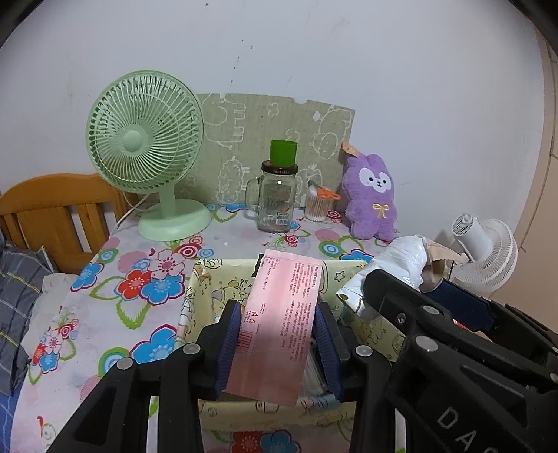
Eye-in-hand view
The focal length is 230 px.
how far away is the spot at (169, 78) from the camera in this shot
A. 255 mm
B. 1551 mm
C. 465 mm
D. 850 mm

A

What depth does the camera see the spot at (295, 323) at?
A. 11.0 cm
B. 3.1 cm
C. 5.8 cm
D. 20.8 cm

A

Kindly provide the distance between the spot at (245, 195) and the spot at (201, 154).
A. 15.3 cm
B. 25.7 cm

A

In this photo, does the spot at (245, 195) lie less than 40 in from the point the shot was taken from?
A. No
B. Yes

B

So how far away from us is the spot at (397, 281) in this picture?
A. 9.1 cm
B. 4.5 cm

A

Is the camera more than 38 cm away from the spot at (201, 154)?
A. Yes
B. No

A

